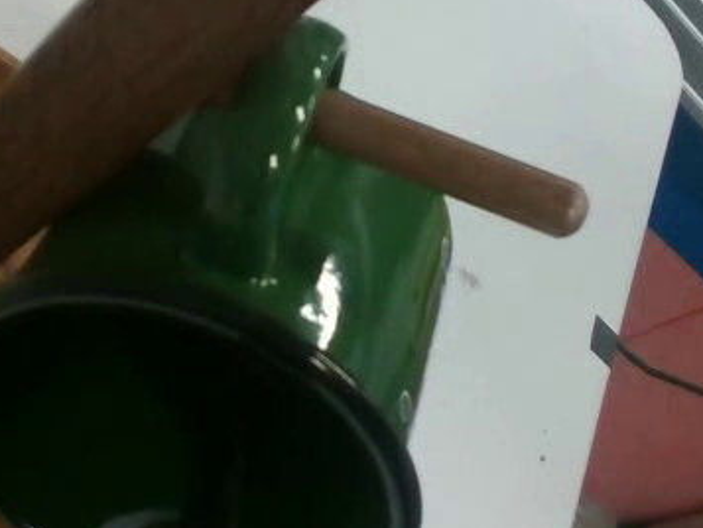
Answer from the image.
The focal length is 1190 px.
measured depth of point (107, 129): 0.20 m.
point (432, 377) depth from viewpoint: 0.41 m.
point (700, 10) camera range: 0.79 m.
closer to viewer point (168, 4) vs point (24, 460): Point (168, 4).
camera range to point (178, 77): 0.19 m.
